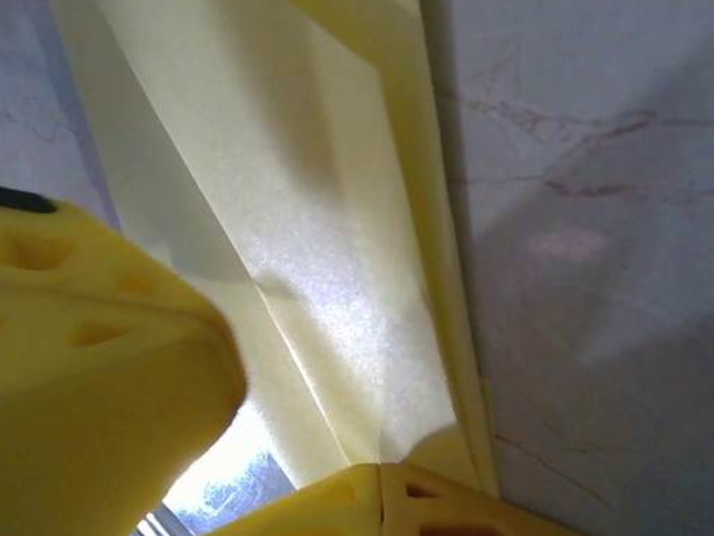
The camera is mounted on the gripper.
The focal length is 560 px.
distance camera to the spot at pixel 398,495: 7.7 cm
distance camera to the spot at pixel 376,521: 7.0 cm
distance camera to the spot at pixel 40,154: 16.0 cm
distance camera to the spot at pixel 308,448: 10.9 cm
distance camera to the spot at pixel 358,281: 7.6 cm
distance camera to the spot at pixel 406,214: 6.5 cm
